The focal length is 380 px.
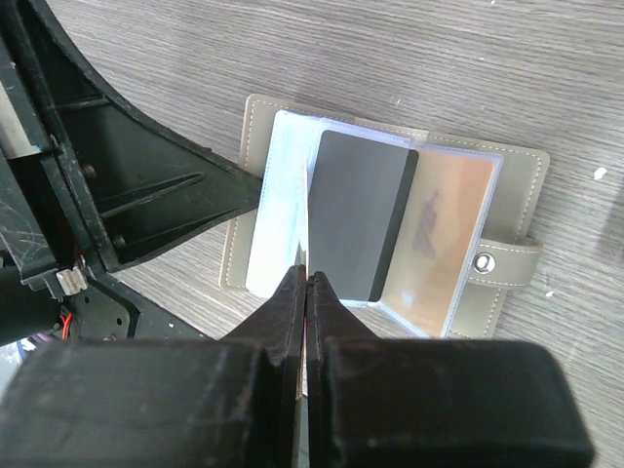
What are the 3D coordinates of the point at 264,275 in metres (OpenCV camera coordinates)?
(-0.026, 0.022, 0.206)

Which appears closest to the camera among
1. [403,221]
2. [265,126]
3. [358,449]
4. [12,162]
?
[358,449]

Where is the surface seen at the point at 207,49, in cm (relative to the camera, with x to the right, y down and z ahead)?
(-7.0, -12.2, 25.0)

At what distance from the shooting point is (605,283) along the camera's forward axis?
0.589ft

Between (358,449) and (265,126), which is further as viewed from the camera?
(265,126)

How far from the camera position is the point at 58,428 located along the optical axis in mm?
30

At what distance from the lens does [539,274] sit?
190 millimetres

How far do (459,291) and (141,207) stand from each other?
14.3cm

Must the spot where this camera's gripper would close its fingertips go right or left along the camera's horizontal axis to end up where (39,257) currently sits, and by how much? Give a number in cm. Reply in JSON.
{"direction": "left", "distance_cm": 8.4}

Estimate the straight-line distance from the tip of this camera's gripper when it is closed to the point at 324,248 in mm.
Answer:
48

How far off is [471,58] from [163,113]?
20.4cm

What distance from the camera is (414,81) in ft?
0.662

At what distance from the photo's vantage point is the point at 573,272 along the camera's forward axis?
0.184m

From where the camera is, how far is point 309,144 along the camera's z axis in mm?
185

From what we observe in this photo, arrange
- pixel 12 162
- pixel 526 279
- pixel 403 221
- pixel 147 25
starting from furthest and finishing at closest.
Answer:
pixel 147 25 > pixel 403 221 > pixel 526 279 > pixel 12 162

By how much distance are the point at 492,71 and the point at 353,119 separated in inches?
2.92

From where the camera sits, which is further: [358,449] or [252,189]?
[252,189]

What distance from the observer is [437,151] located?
0.608 ft

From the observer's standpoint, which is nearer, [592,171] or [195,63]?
[592,171]

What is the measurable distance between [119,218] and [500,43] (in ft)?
0.631

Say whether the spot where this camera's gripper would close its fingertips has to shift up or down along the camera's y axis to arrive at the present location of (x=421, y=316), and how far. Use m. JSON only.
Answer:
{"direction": "down", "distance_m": 0.024}

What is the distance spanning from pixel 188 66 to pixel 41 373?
0.265m

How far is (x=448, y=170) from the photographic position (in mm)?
177

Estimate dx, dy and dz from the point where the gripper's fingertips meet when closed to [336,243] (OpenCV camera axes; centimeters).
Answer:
(1.5, -1.3, 4.6)

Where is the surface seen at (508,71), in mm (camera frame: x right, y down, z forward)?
(95, -79, 184)

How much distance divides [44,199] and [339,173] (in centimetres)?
12.2

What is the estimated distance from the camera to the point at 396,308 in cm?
20.5
